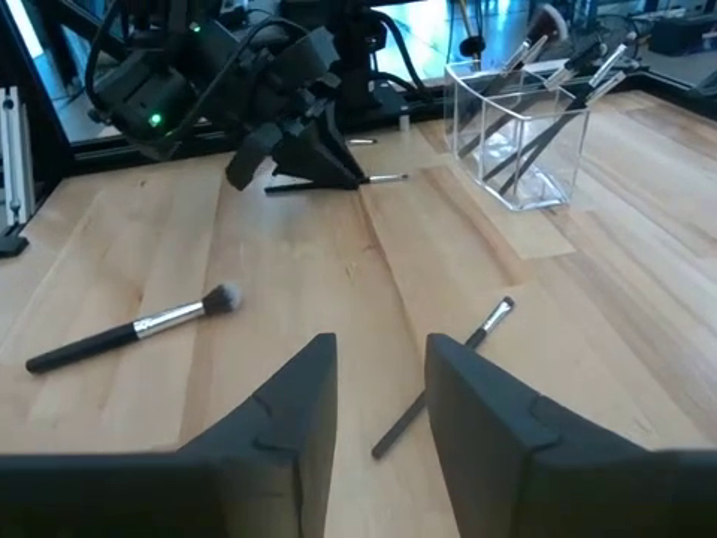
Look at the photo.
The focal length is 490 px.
Q: After a horizontal flip of this frame, like a selfie preview, where would the silver ferrule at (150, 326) appear: left or right?
A: right
Q: Suppose a hand presses on the camera-view right side of the black handle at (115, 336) and shoves it sideways; will the black handle go toward the gripper or away from the gripper?
A: away from the gripper
Q: Suppose a hand presses on the camera-view right side of the silver ferrule and shoves it sideways; will the silver ferrule go toward the gripper or away from the gripper?
A: away from the gripper
Q: In a per-half count of items, which half's total, left or right, does the black handle add to?
A: left
